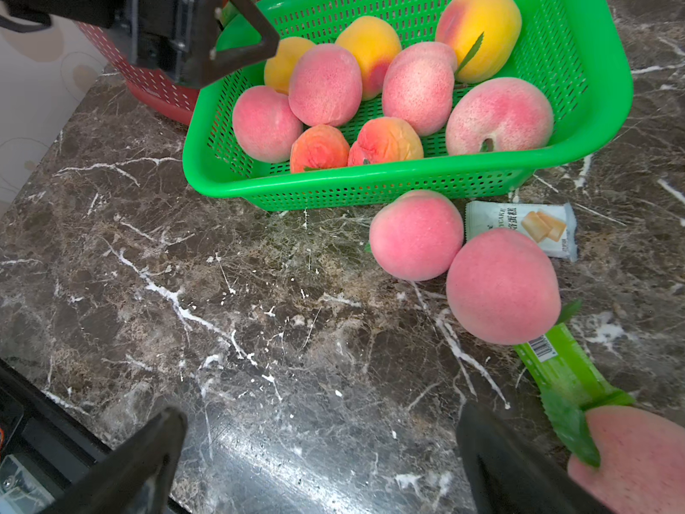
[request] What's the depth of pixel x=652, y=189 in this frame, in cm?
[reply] 27.4cm
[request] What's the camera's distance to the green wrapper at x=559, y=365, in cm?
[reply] 23.0cm
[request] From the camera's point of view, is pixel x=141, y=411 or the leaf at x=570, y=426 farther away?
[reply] pixel x=141, y=411
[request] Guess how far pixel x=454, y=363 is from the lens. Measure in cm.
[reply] 26.0cm
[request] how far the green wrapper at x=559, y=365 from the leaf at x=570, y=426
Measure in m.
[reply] 0.041m
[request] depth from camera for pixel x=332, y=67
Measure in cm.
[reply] 28.4cm
